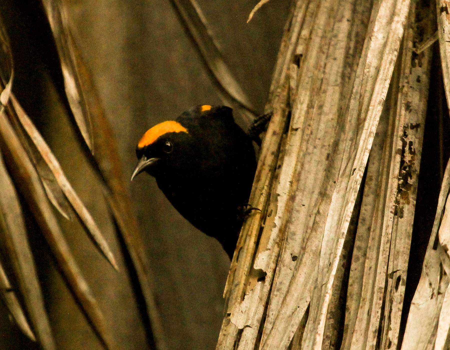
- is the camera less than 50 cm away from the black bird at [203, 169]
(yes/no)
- yes
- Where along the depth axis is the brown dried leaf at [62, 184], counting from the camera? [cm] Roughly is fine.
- Somewhere near 36 cm.
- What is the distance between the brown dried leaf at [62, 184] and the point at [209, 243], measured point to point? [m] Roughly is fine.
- Around 0.16 m.
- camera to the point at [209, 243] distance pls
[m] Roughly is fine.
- I'd say 0.50 m.
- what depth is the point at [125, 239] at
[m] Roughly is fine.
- 0.41 m from the camera.
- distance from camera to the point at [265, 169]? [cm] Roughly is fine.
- Estimated at 33 cm.
